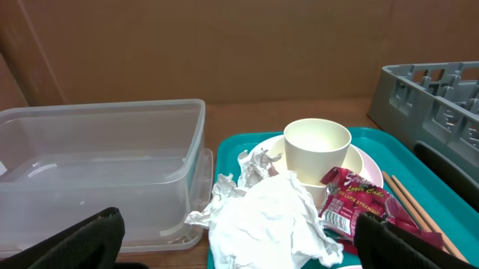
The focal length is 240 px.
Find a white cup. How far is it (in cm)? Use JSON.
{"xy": [318, 137], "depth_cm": 30.6}
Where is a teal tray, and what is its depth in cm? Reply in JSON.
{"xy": [454, 216], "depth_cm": 28.6}
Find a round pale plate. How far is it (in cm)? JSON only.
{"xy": [273, 144], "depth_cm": 40.5}
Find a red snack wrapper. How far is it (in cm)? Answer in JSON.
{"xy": [355, 197], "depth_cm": 25.8}
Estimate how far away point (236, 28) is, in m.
0.535
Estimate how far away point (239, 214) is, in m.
0.259
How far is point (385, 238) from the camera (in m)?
0.076
